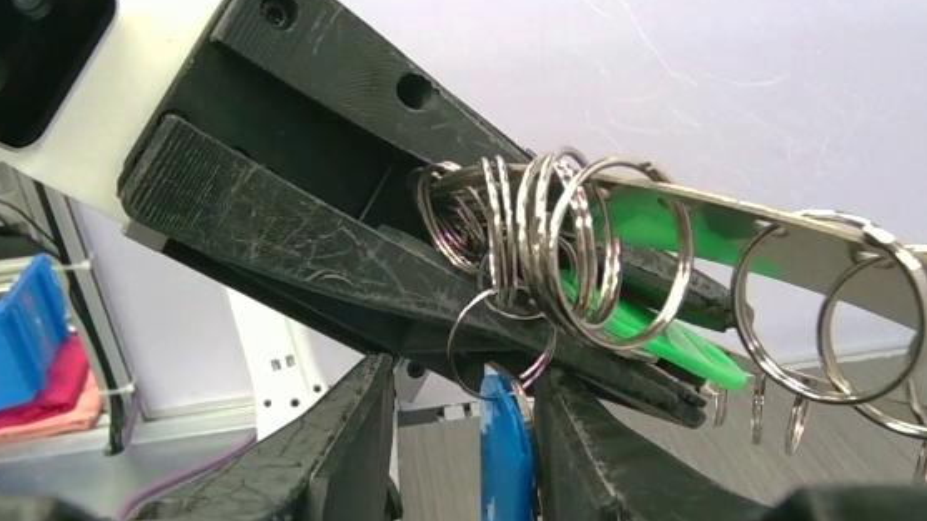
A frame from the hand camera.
the blue key at pixel (503, 485) separation from fingertips: 29 millimetres
